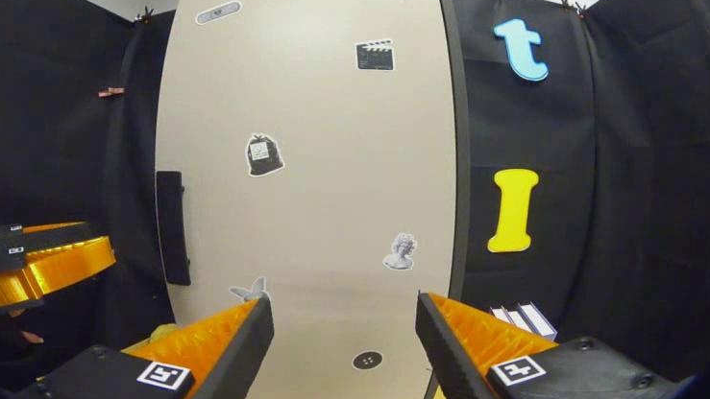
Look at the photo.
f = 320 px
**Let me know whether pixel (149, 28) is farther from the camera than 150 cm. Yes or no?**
No

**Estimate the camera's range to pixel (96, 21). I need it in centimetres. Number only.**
70

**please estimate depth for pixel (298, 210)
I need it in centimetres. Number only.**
33

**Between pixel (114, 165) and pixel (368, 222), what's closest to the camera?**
pixel (368, 222)

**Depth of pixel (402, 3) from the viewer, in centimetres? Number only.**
30

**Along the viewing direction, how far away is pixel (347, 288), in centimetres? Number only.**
34

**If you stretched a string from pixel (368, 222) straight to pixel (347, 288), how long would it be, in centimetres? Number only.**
9

